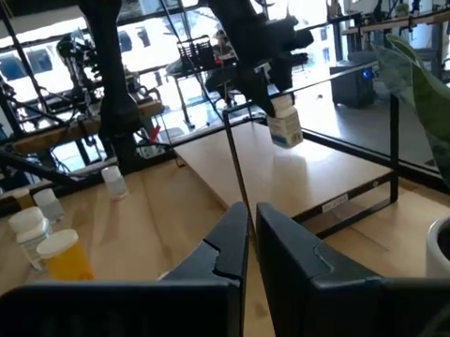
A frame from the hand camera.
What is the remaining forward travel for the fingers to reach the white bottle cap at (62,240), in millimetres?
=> 213 millimetres from the fingertips.
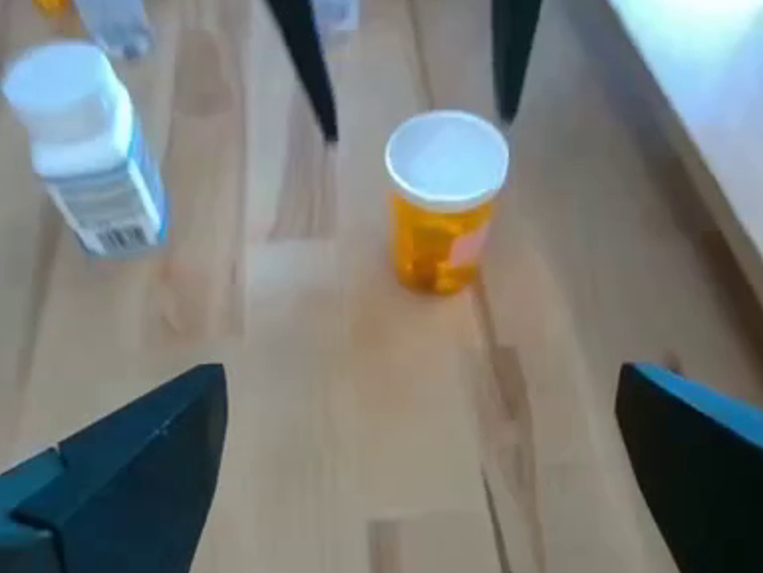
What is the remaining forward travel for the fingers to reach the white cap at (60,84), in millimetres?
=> 152 millimetres from the fingertips.
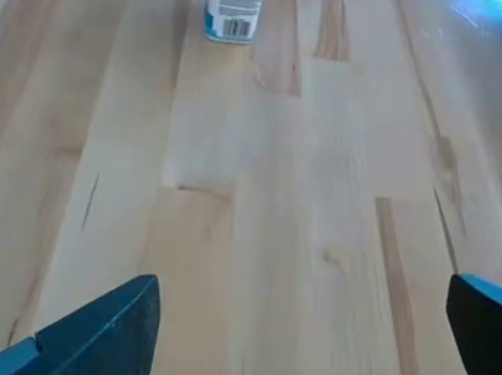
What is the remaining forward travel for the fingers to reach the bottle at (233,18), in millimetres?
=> 274 millimetres from the fingertips.
